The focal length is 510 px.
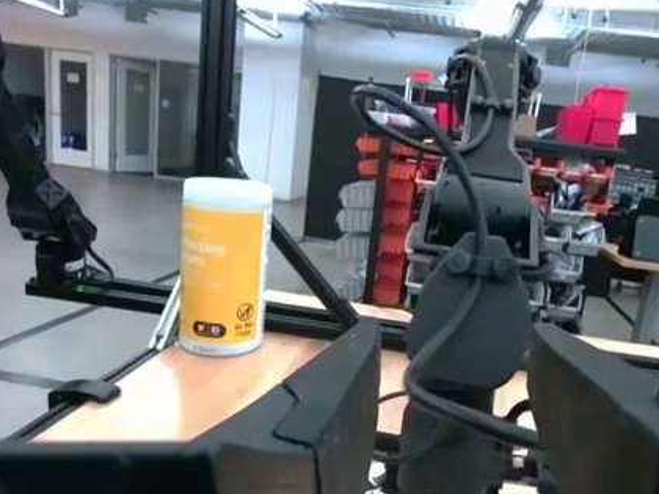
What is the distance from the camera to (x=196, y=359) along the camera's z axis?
2.107 feet

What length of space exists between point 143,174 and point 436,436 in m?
6.108

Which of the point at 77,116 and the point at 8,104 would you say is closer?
the point at 8,104

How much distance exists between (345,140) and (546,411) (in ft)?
13.967

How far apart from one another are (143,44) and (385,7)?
8.164ft

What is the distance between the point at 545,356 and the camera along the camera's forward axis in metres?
0.087

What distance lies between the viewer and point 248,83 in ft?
17.804

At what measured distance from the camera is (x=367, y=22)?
4.949 m

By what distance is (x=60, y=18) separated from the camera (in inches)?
213.67

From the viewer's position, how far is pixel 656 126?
4.009 meters

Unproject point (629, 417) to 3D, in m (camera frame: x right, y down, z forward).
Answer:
(0.038, 0.022, 0.060)

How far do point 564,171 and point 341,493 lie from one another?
2269mm

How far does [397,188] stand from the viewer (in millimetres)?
2669

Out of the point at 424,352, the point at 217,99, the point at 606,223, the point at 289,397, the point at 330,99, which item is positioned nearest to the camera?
the point at 289,397

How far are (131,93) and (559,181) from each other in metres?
4.803

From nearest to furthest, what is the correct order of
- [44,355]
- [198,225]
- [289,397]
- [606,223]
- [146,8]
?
[289,397] → [198,225] → [606,223] → [44,355] → [146,8]

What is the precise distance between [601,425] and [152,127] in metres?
6.059

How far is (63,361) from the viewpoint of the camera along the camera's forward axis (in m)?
2.487

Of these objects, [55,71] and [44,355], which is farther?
[55,71]

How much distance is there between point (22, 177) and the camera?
73.8cm

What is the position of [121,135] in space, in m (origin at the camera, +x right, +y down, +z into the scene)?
(-2.126, -1.156, 5.613)

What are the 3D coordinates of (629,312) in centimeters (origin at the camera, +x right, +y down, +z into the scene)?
(209.1, 46.0, 325.9)
